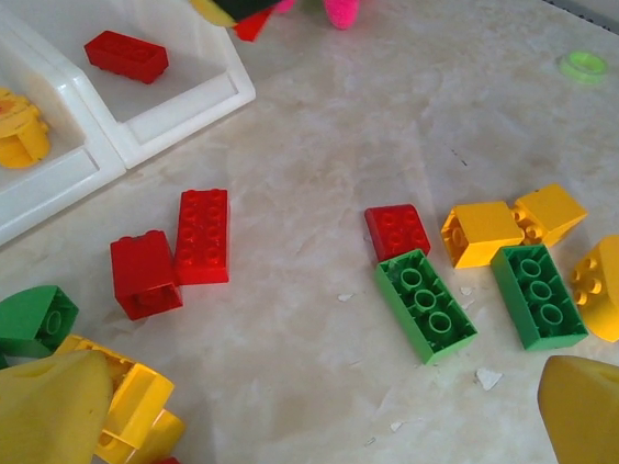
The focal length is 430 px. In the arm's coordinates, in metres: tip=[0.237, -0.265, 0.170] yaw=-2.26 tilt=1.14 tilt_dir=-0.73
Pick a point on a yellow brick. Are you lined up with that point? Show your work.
Yellow brick: at (475, 230)
Going straight down, the gripper lands: below the image
Error right in the image: about 0.110 m
Error up in the image: about 0.139 m
Image right, in the arm's axes = (cos(yaw), sin(yaw)) = (cos(-2.26), sin(-2.26)) = (-0.636, -0.772)
Image up, in the arm's axes = (-sin(yaw), cos(yaw)) = (0.772, -0.636)
Move = error right * image right + error up * image up = 0.110 * (-0.636, -0.772) + 0.139 * (0.772, -0.636) = (0.037, -0.173) m
Goal = tip + move = (0.237, -0.265) + (0.037, -0.173) = (0.274, -0.438) m
Distance to move = sqrt(0.037^2 + (-0.173)^2) = 0.177 m
Lined up (within 0.02 m)? 0.177 >= 0.02, so no
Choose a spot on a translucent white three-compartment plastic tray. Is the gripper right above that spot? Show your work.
Translucent white three-compartment plastic tray: at (112, 121)
Going straight down, the gripper lands: below the image
Error right in the image: about -0.133 m
Error up in the image: about 0.198 m
Image right, in the arm's axes = (cos(yaw), sin(yaw)) = (cos(-2.26), sin(-2.26)) = (-0.636, -0.772)
Image up, in the arm's axes = (-sin(yaw), cos(yaw)) = (0.772, -0.636)
Move = error right * image right + error up * image up = -0.133 * (-0.636, -0.772) + 0.198 * (0.772, -0.636) = (0.237, -0.023) m
Goal = tip + move = (0.237, -0.265) + (0.237, -0.023) = (0.474, -0.288) m
Distance to move = sqrt(0.237^2 + (-0.023)^2) = 0.238 m
Lined up (within 0.02 m)? 0.238 >= 0.02, so no
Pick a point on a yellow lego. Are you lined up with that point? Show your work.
Yellow lego: at (607, 296)
Going straight down, the gripper lands: below the image
Error right in the image: about 0.182 m
Error up in the image: about 0.095 m
Image right, in the arm's axes = (cos(yaw), sin(yaw)) = (cos(-2.26), sin(-2.26)) = (-0.636, -0.772)
Image up, in the arm's axes = (-sin(yaw), cos(yaw)) = (0.772, -0.636)
Move = error right * image right + error up * image up = 0.182 * (-0.636, -0.772) + 0.095 * (0.772, -0.636) = (-0.042, -0.201) m
Goal = tip + move = (0.237, -0.265) + (-0.042, -0.201) = (0.195, -0.466) m
Distance to move = sqrt((-0.042)^2 + (-0.201)^2) = 0.205 m
Lined up (within 0.02 m)? 0.205 >= 0.02, so no
